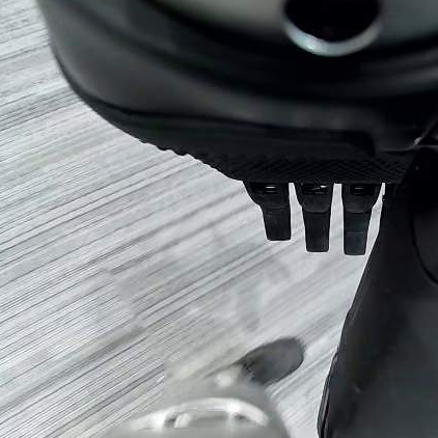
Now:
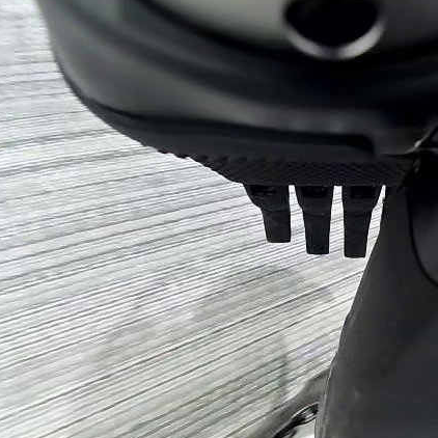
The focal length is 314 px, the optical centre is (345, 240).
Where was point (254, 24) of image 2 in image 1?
on the gripper
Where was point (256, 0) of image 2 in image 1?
on the gripper
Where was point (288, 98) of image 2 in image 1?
on the gripper
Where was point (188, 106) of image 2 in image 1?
on the gripper
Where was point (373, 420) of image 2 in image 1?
on the gripper
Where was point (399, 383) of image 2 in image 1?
on the gripper
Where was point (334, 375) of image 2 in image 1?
on the gripper
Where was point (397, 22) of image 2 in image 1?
on the gripper
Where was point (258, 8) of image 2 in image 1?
on the gripper
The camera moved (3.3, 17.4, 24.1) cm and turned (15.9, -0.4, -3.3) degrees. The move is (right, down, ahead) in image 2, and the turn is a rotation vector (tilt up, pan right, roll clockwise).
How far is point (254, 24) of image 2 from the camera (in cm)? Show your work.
Match in image 1: it moves with the camera, so can't triangulate
Depth ≈ 4.3 cm
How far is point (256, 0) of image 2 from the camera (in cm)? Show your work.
Match in image 1: it moves with the camera, so can't triangulate
Depth ≈ 4.0 cm
